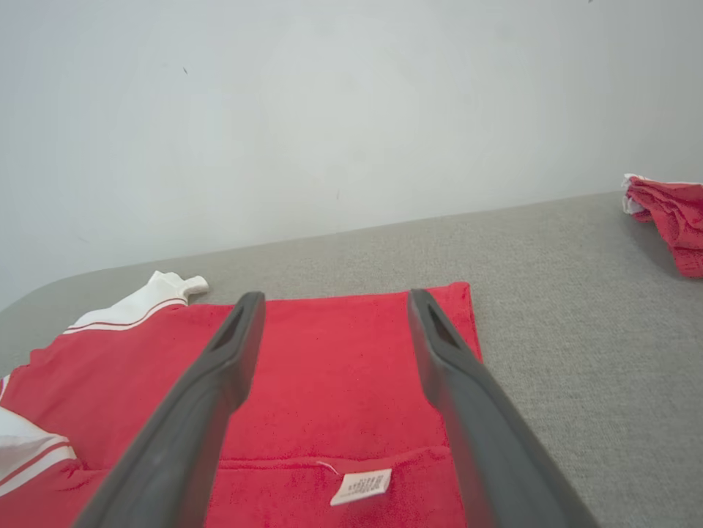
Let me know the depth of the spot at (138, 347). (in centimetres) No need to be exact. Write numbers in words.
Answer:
Thirty-two centimetres.
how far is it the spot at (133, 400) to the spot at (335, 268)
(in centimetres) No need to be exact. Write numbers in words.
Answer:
Twenty-two centimetres.
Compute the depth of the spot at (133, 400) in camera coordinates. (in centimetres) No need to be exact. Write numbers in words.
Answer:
Twenty-seven centimetres.
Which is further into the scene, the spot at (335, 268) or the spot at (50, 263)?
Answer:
The spot at (50, 263).
